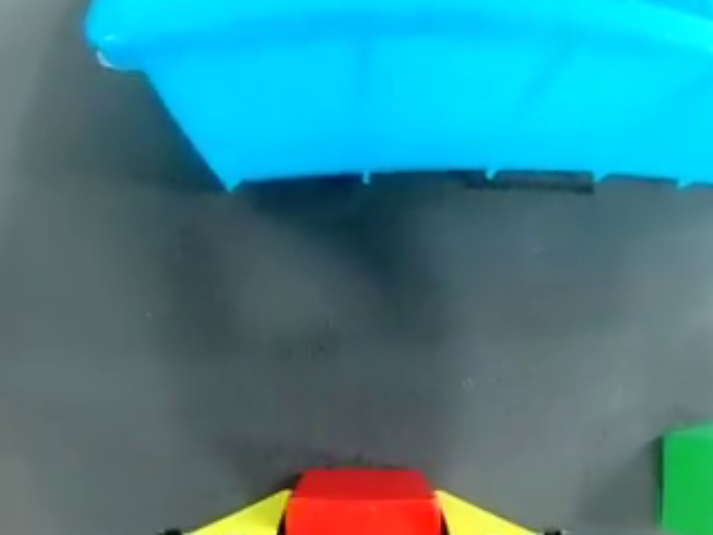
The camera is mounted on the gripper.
1. Order the point at column 43, row 454 and the point at column 133, row 107 by distance to the camera: which is closest?
The point at column 43, row 454.
2. Quick one: depth of the point at column 505, row 509 in inches?
About 4.1 in.
3. Is the point at column 691, row 135 in front of the point at column 80, row 363, as seen from the camera? (Y/N)
Y.
4. Does the gap between the lens and the point at column 592, row 261 exceed 9.6 in? (Y/N)
N.
5. Can you tell how far the point at column 698, row 107 is from the camera in inches?
About 3.1 in.
6. how far the point at column 505, row 509 from the point at column 592, row 261
Answer in inches.
About 2.8 in.
